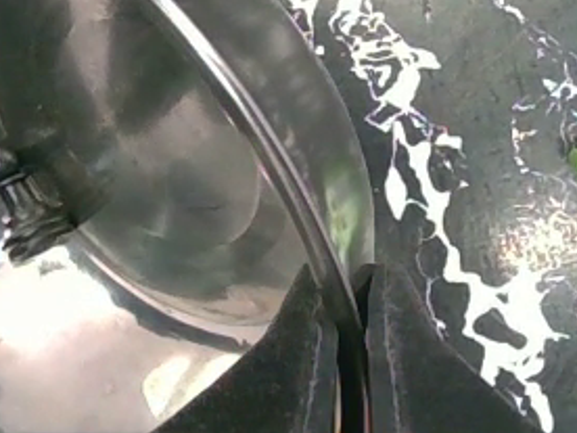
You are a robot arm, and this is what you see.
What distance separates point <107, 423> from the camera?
194mm from the camera.

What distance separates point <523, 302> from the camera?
283mm from the camera.

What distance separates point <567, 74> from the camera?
268mm from the camera.

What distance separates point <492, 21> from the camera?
268mm from the camera.

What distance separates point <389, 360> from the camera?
101mm from the camera.

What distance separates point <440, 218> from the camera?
282mm from the camera.

